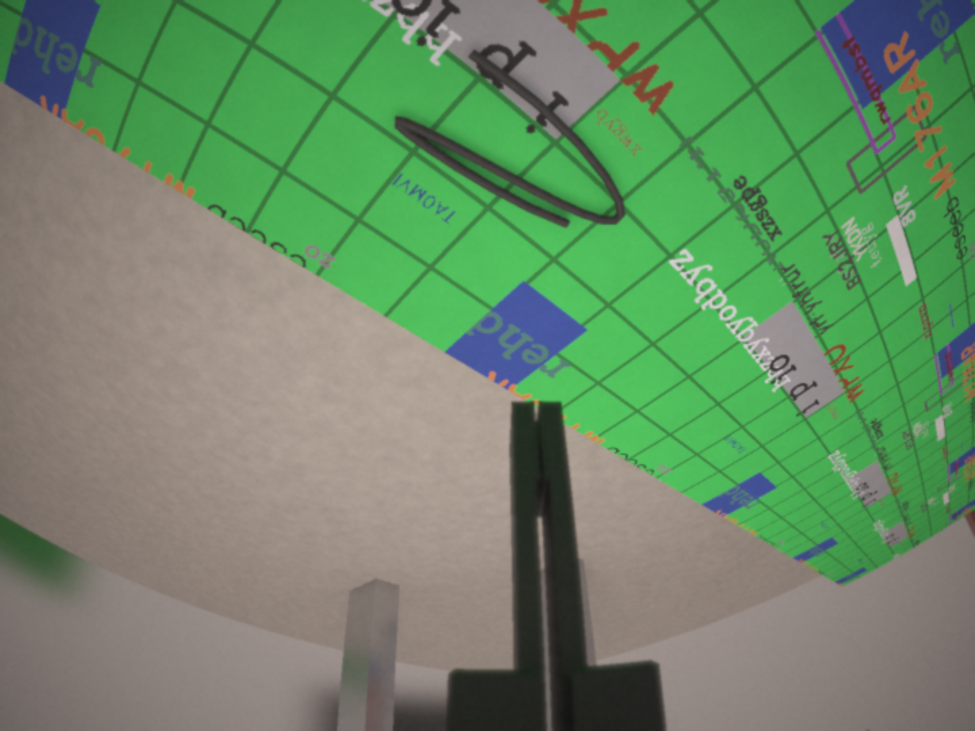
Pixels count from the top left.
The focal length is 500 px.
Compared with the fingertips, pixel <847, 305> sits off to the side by 282 millimetres right.
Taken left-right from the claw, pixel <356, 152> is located 85 millimetres left.
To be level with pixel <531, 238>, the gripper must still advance 190 millimetres.
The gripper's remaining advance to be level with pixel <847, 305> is 198 millimetres.
